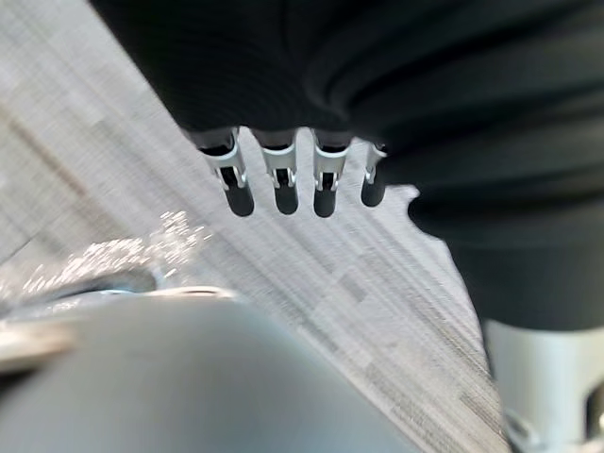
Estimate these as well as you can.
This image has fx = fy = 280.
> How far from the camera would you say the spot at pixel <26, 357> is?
0.159 m
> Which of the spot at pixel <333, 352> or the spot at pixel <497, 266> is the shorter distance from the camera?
The spot at pixel <497, 266>
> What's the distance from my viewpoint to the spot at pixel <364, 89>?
0.061 m
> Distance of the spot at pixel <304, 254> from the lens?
0.501 m
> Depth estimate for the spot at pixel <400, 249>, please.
0.533 m
